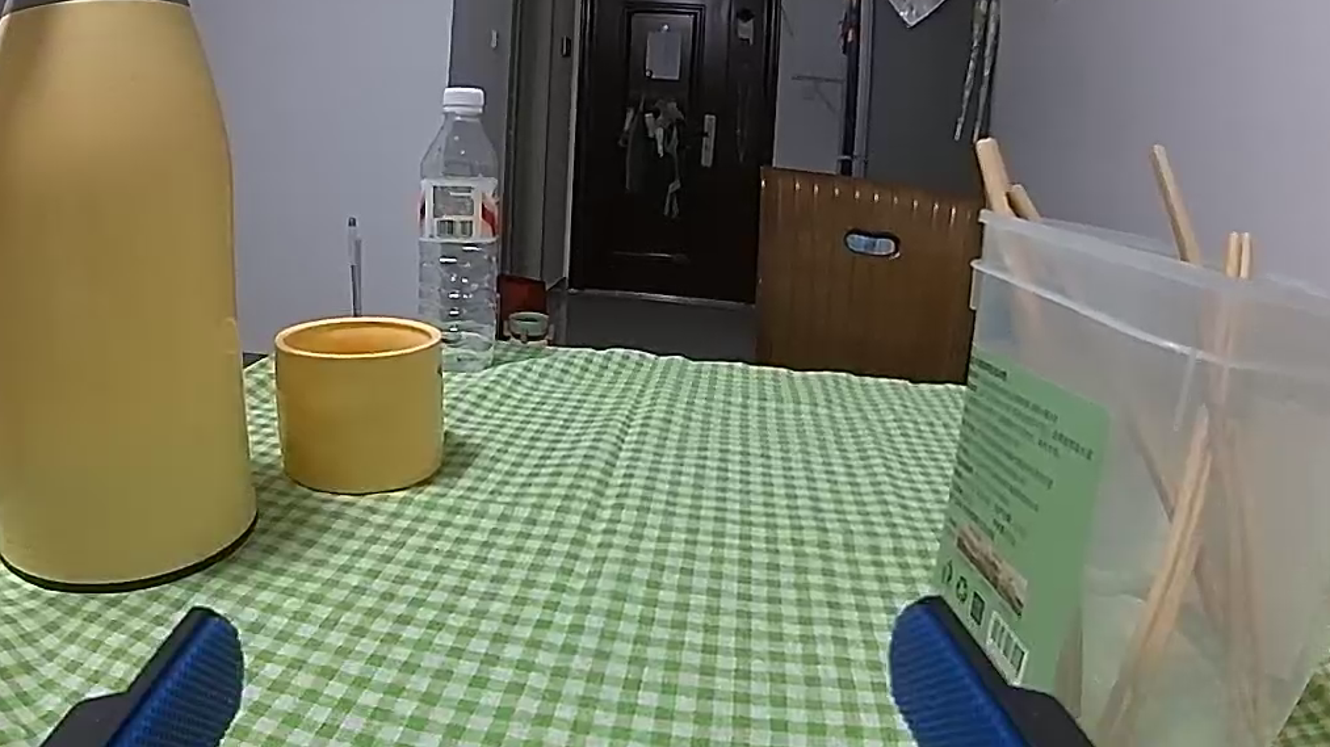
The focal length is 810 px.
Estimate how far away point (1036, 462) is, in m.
0.219
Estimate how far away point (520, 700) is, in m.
0.270
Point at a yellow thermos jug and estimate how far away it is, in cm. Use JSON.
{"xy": [85, 196], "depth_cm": 26.5}
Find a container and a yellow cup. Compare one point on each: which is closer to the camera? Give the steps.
Container: at (1245, 415), depth ≈ 15.0 cm
Yellow cup: at (356, 385), depth ≈ 40.8 cm
Compare the depths: 15.0 < 40.8
Closer: container
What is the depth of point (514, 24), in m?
3.323
